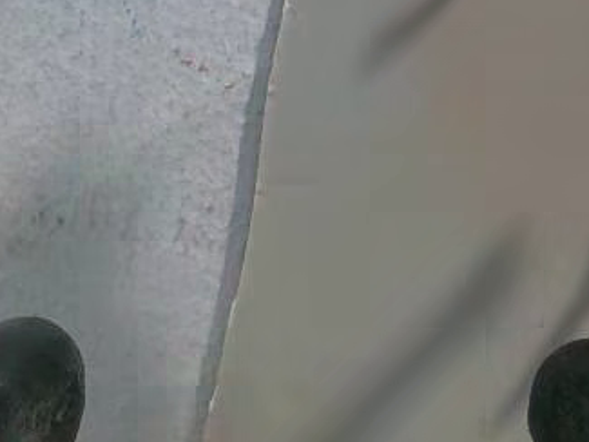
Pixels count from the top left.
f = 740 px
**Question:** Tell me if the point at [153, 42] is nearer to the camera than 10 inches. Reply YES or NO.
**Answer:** YES

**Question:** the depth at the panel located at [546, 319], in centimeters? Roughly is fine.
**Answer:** 18 centimeters

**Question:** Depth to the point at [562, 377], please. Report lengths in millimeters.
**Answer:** 95 millimeters

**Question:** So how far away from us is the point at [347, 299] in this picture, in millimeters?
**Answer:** 180 millimeters

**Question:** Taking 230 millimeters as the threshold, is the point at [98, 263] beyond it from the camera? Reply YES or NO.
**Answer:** NO

